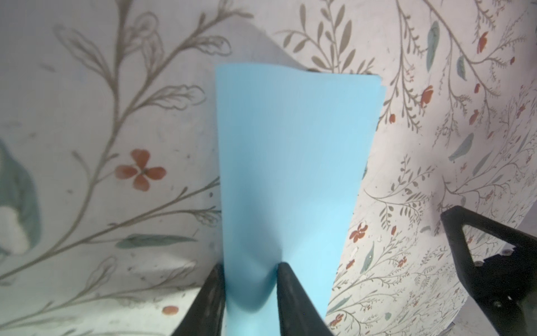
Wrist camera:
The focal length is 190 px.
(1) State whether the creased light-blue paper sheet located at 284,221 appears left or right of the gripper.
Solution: right
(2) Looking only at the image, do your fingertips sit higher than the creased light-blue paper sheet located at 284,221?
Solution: no
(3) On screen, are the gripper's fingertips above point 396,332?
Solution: yes
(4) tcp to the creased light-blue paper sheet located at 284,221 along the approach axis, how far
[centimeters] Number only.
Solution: 1.4
